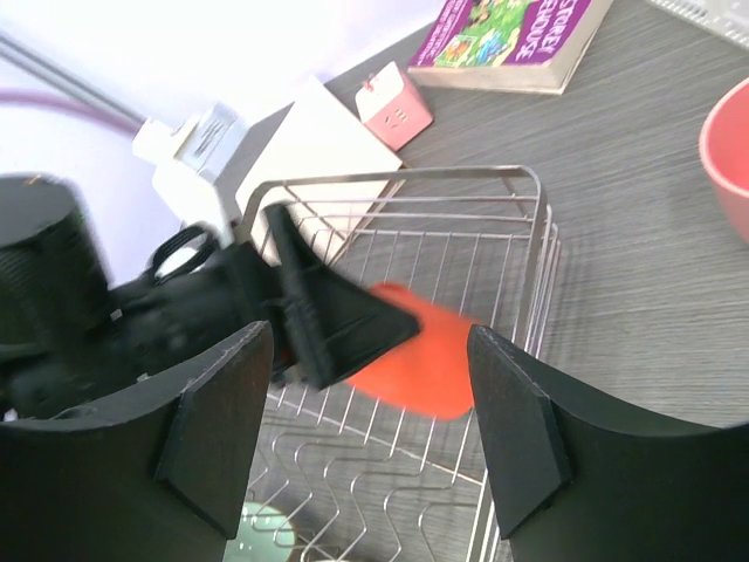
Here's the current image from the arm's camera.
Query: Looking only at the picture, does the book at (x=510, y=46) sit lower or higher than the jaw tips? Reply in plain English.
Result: In the picture, the book at (x=510, y=46) appears higher than the jaw tips.
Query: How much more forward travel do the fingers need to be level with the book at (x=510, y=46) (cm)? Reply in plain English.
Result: The forward distance from the fingertips along the gripper's axis to the book at (x=510, y=46) is 37.6cm.
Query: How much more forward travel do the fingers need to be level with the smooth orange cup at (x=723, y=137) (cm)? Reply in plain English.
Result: The forward distance from the fingertips along the gripper's axis to the smooth orange cup at (x=723, y=137) is 12.8cm.
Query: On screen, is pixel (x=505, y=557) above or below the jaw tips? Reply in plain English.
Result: In the picture, pixel (x=505, y=557) is below the jaw tips.
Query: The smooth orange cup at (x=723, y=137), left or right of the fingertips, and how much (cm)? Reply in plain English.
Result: With respect to the gripper tips, the lateral displacement of the smooth orange cup at (x=723, y=137) is 18.4cm right.
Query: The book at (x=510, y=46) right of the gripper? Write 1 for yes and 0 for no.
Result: 1
